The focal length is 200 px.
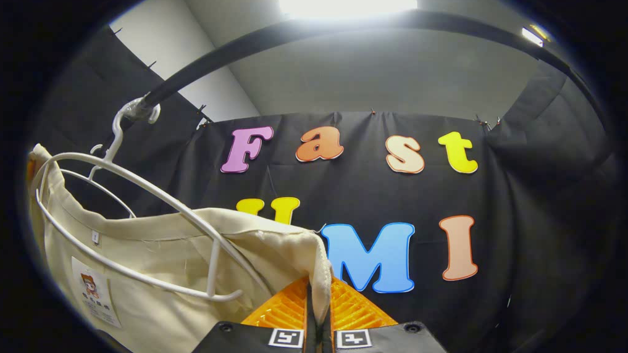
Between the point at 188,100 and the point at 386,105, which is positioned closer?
the point at 188,100

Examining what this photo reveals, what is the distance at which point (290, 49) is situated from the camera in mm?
1870

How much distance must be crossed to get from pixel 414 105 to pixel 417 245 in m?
2.44

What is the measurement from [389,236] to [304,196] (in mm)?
372

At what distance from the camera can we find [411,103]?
2.30 m

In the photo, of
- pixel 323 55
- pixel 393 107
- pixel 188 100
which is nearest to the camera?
pixel 188 100

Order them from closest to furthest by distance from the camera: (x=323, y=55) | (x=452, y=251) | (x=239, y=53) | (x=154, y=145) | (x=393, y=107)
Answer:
1. (x=239, y=53)
2. (x=452, y=251)
3. (x=154, y=145)
4. (x=323, y=55)
5. (x=393, y=107)

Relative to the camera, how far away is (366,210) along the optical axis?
697mm

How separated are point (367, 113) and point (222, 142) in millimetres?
839

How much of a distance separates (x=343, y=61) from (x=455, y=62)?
1.37m

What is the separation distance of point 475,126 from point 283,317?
129.1cm

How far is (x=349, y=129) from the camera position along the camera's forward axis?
94.0 centimetres

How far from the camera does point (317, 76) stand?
2.22 metres

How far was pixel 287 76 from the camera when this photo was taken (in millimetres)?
2274

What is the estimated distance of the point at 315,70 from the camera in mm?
2130

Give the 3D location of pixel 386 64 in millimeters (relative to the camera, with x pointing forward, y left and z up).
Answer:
(1867, -830, 1514)

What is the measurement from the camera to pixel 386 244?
0.61 metres

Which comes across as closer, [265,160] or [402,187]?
[402,187]

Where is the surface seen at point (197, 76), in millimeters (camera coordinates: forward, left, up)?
(108, 84, 84)

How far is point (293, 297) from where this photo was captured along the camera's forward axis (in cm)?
9.6

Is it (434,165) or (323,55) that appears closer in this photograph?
(434,165)

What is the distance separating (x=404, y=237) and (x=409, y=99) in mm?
2371

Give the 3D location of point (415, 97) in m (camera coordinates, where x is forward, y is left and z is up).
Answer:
(2.184, -1.328, 1.223)
